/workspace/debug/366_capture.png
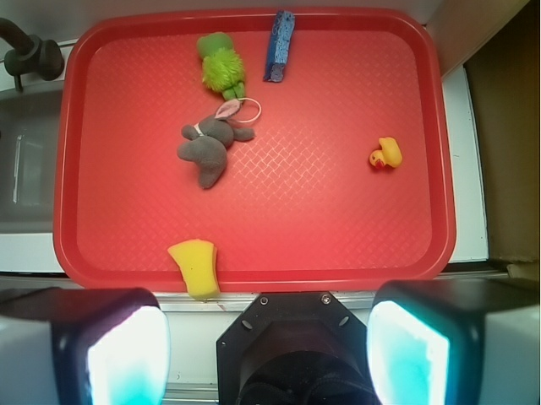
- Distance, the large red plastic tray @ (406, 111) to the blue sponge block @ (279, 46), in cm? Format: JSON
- {"result_cm": 15.5}
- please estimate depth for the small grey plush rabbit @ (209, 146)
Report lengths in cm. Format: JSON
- {"result_cm": 25.7}
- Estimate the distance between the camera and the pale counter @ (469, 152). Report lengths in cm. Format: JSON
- {"result_cm": 30.0}
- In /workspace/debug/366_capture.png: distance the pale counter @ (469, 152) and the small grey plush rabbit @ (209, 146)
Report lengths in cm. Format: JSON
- {"result_cm": 28.9}
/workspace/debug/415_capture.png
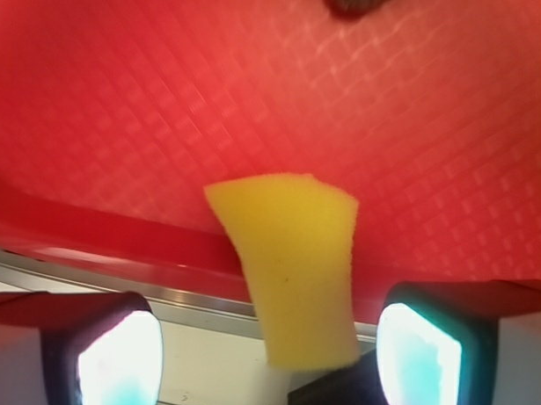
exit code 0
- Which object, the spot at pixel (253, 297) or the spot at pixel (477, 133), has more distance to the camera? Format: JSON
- {"result": "spot at pixel (477, 133)"}
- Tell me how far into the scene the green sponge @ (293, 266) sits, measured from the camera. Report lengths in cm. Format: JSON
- {"result_cm": 7.9}
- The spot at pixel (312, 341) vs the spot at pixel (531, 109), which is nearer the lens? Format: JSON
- {"result": "spot at pixel (312, 341)"}
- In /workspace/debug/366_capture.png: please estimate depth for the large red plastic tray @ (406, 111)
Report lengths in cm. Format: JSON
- {"result_cm": 30.0}
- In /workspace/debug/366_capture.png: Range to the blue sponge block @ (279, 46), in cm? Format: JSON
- {"result_cm": 28.5}
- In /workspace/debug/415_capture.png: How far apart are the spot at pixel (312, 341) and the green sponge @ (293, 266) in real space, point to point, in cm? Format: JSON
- {"result_cm": 2.0}
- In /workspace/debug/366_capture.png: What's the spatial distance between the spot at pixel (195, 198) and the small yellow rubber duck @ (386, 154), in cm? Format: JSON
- {"result_cm": 20.1}
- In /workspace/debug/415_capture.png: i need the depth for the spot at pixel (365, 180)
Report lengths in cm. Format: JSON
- {"result_cm": 11.0}
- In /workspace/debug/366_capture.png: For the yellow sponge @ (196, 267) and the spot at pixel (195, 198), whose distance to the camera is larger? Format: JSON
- {"result": "spot at pixel (195, 198)"}
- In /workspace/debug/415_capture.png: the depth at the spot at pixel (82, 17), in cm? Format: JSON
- {"result_cm": 9.5}
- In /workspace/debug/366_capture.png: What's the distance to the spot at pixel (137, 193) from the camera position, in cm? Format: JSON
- {"result_cm": 30.0}
